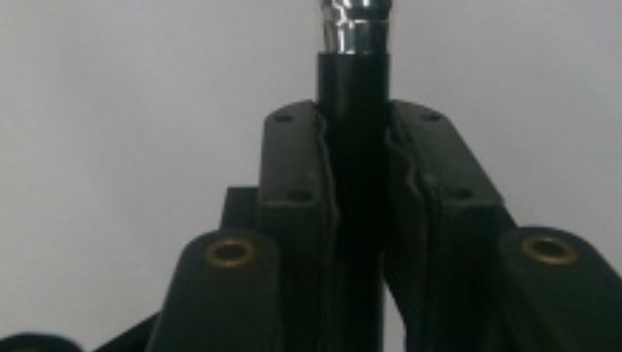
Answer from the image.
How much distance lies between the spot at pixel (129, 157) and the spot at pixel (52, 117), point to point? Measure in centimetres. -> 3.2 cm
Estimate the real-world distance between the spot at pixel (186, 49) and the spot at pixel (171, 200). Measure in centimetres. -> 5.6 cm
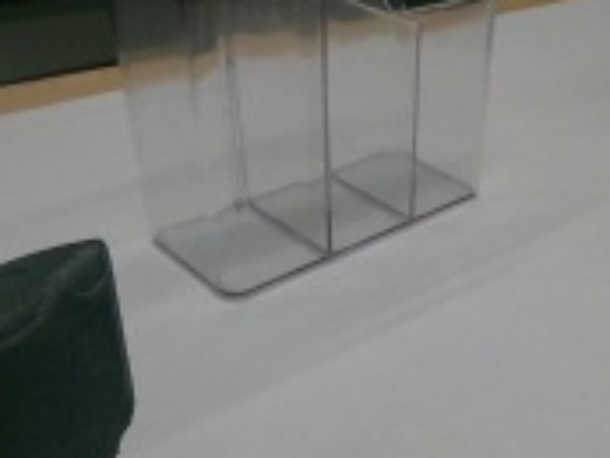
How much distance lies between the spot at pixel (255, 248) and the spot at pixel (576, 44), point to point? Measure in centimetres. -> 36.3 cm
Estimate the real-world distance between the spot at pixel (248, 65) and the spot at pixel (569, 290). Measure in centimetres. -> 13.4 cm
